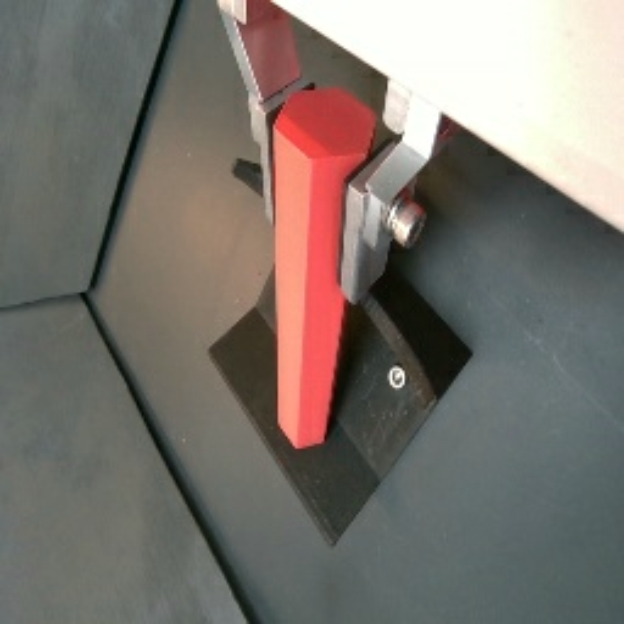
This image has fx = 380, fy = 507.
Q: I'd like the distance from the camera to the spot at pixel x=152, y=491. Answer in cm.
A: 32.1 cm
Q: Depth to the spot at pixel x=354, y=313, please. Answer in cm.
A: 22.5 cm
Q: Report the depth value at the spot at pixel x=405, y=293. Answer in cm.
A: 20.4 cm
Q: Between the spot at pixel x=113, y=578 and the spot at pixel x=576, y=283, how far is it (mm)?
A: 347 mm
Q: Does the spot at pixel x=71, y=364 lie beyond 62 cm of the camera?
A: no
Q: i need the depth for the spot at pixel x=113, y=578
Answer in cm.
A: 29.8 cm
